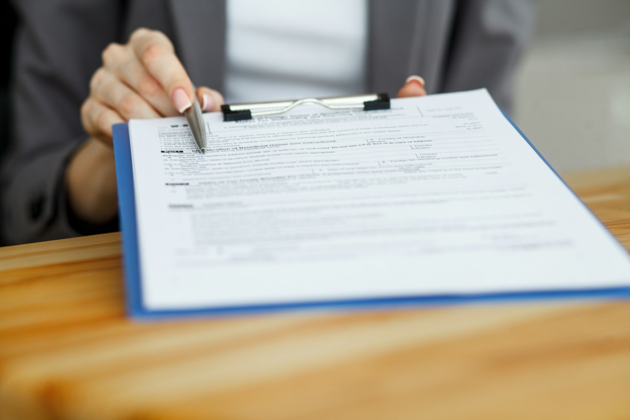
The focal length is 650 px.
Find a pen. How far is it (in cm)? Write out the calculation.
Position in the image: (196, 124)
Edge pixels: (194, 95), (203, 152)
Size in the image = √((203 − 194)² + (152 − 95)²) = 58 px
Physical size ≈ 3.3 cm
Depth = focal length × physical size / size in the image = 650 × 3.3 / 58 = 37.0 cm
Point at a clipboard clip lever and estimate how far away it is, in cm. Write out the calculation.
Position in the image: (290, 105)
Edge pixels: (221, 111), (388, 100)
Size in the image = √((388 − 221)² + (111 − 100)²) = 167 px
Physical size ≈ 10.3 cm
Depth = focal length × physical size / size in the image = 650 × 10.3 / 167 = 40.1 cm
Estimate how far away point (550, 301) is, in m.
0.28
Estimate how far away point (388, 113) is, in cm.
39.6
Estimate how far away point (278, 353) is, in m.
0.27
